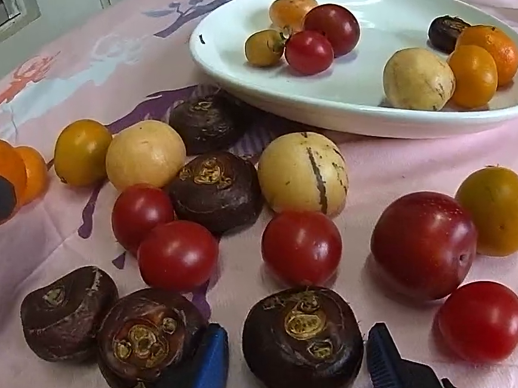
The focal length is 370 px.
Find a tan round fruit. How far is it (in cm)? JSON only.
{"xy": [303, 174], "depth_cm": 14.6}
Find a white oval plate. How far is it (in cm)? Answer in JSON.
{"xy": [340, 107], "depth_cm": 15.4}
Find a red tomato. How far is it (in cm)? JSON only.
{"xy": [480, 325], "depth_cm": 10.7}
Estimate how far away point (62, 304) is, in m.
0.120
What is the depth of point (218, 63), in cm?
22.3
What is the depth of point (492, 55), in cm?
19.5
